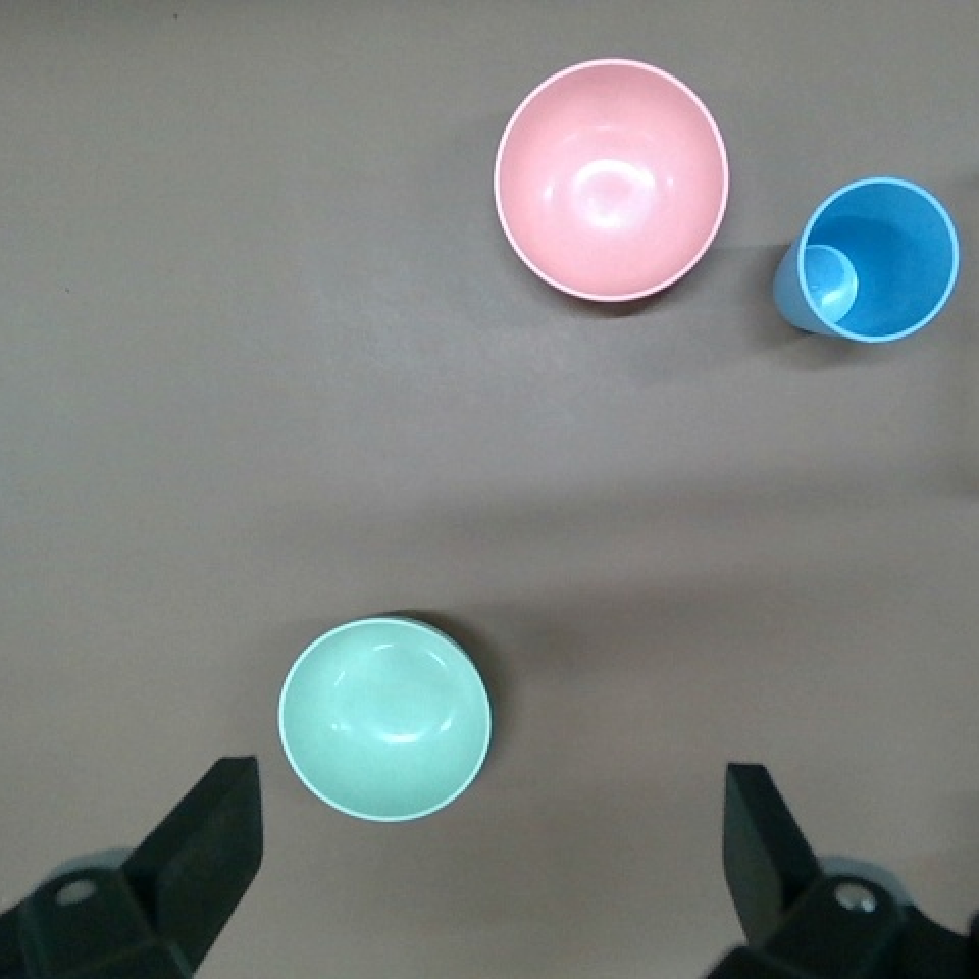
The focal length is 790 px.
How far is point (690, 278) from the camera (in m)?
0.509
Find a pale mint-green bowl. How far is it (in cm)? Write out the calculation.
Pixel: (386, 712)
Edge pixels: (280, 719), (490, 719)
Apparent size = 490 − 280 = 210 px
Actual size ≈ 13.5 cm
Depth = focal length × actual size ÷ apparent size = 790 × 13.5 ÷ 210 = 50.8 cm
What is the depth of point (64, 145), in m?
0.505
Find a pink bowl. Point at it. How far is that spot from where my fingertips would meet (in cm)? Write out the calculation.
Where the fingertips would meet: at (499, 780), depth ≈ 16.4 cm
Pink bowl: at (612, 158), depth ≈ 48.5 cm
Ahead = object depth − fingertip depth = 48.5 − 16.4 = 32.1 cm
Right of the fingertips ≈ 4.8 cm
Down from the fingertips ≈ -26.6 cm
Straight-line distance = √(ahead² + right² + down²) = √(32.1² + 4.8² + (-26.6)²) = 42.0 cm
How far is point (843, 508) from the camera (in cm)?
52.6
